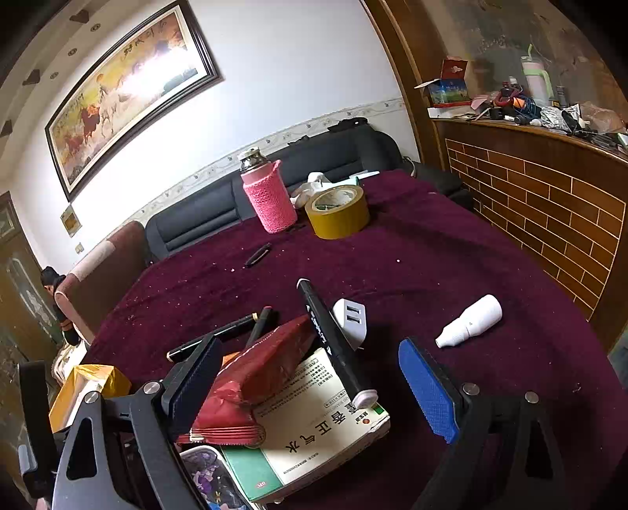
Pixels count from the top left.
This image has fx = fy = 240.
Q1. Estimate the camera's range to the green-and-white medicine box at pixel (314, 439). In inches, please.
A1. 4.6 in

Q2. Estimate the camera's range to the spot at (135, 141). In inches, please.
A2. 52.1 in

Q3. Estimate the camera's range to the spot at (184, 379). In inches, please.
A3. 2.9 in

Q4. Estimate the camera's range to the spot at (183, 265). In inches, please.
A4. 23.3 in

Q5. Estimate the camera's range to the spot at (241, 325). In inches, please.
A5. 11.3 in

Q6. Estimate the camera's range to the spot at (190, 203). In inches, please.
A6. 57.0 in

